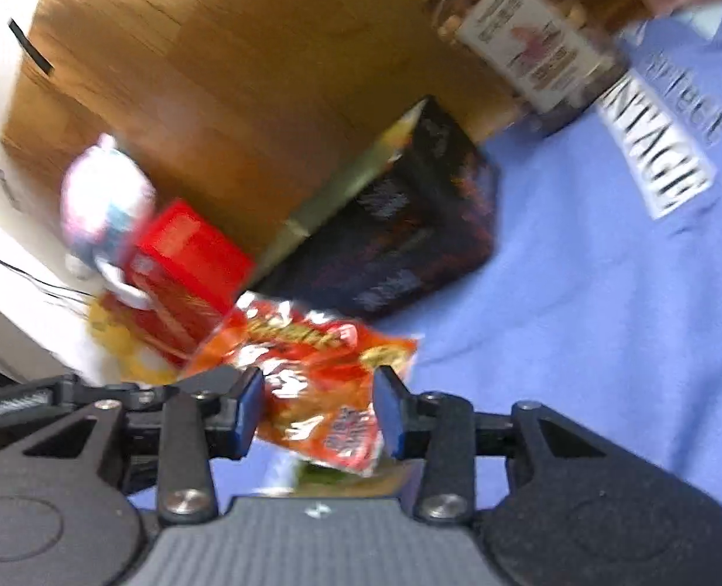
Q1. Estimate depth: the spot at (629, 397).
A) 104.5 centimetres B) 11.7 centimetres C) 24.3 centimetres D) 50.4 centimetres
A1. B) 11.7 centimetres

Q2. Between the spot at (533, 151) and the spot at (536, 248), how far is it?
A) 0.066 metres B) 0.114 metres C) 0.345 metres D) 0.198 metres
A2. B) 0.114 metres

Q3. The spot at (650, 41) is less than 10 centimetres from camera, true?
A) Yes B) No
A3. B) No

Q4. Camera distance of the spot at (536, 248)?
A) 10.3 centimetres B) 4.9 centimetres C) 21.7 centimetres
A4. C) 21.7 centimetres

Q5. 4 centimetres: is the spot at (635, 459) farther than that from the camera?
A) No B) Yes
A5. B) Yes

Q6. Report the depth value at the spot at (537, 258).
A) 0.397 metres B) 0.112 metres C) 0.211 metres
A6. C) 0.211 metres

